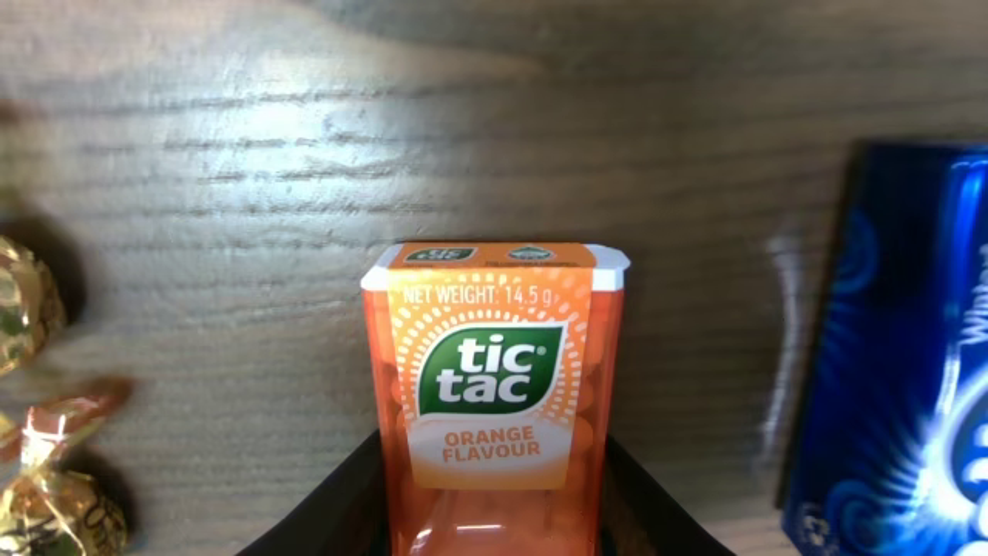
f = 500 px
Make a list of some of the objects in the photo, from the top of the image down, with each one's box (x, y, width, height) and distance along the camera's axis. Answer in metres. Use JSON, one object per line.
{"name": "blue package", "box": [783, 144, 205, 412], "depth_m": 0.073}
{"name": "gold wrapped candy", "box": [0, 380, 130, 176], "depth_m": 0.090}

